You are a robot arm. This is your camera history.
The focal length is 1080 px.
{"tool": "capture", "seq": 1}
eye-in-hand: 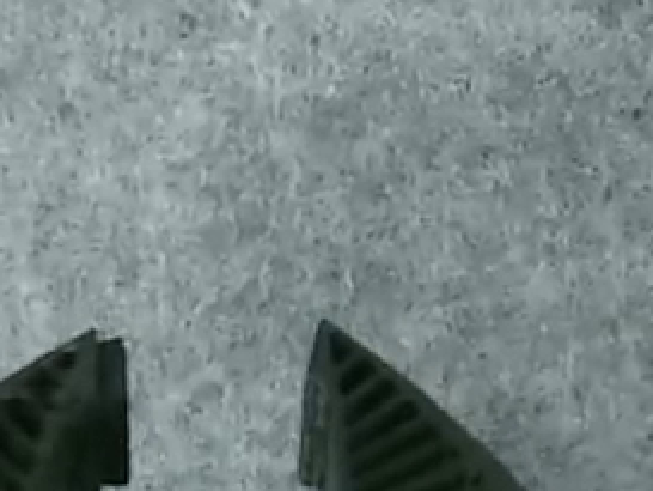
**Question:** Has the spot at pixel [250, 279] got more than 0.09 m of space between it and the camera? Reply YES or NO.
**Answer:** YES.

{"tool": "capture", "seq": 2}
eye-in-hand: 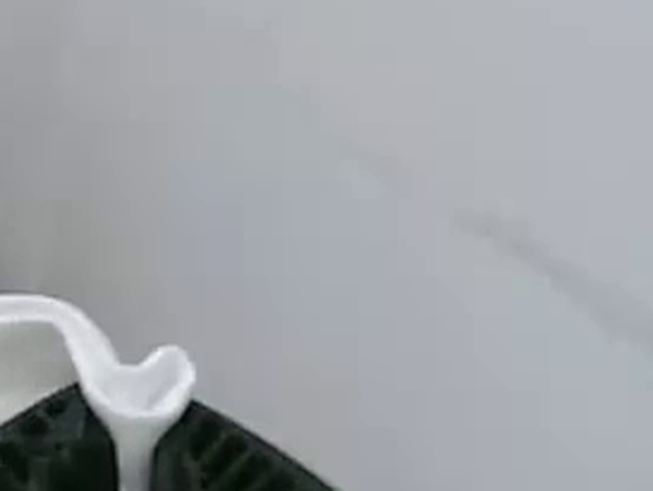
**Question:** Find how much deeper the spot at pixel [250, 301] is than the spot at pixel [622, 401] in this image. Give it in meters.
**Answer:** About 0.369 m.

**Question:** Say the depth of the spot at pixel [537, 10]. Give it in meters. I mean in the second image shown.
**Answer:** About 0.716 m.

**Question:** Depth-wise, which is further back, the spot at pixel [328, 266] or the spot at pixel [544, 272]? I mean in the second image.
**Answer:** The spot at pixel [328, 266].

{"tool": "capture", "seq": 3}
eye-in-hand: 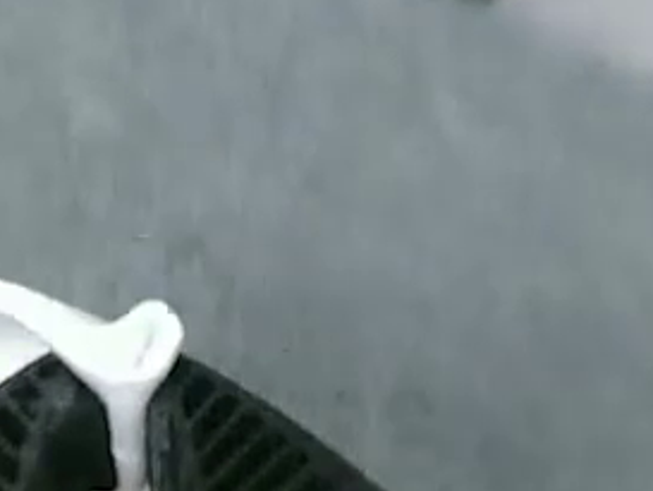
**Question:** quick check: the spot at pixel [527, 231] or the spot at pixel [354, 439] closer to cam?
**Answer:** The spot at pixel [354, 439].

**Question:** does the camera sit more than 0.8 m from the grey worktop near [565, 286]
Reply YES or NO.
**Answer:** NO.

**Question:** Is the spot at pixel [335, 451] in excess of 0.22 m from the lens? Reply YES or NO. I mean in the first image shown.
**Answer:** NO.

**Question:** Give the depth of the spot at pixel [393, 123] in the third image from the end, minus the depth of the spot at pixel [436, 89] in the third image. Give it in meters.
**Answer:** -0.238 m.

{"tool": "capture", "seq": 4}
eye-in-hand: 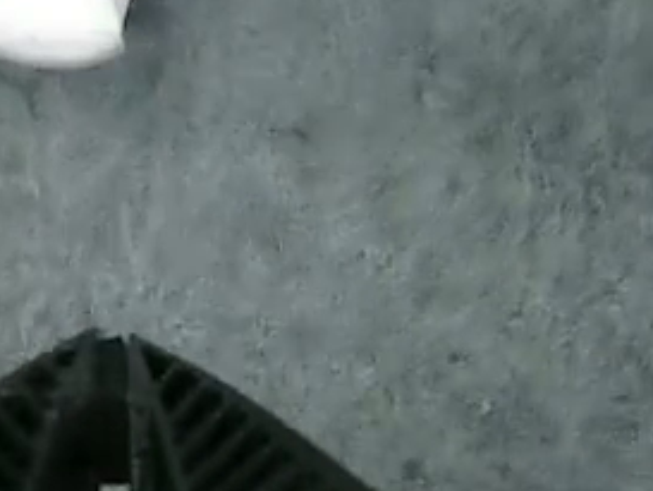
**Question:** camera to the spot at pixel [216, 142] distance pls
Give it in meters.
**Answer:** About 0.229 m.

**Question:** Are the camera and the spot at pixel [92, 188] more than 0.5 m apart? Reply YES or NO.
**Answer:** NO.

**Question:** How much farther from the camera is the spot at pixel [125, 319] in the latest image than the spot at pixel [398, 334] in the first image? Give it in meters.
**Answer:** 0.060 m.

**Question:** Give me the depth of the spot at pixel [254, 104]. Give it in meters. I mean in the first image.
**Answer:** About 0.174 m.

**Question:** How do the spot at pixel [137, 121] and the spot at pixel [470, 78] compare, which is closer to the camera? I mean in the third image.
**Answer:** The spot at pixel [137, 121].

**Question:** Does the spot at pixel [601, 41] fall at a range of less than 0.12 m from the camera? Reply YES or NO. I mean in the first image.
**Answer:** NO.

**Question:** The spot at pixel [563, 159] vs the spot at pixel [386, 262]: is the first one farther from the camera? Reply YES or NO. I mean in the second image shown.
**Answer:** NO.

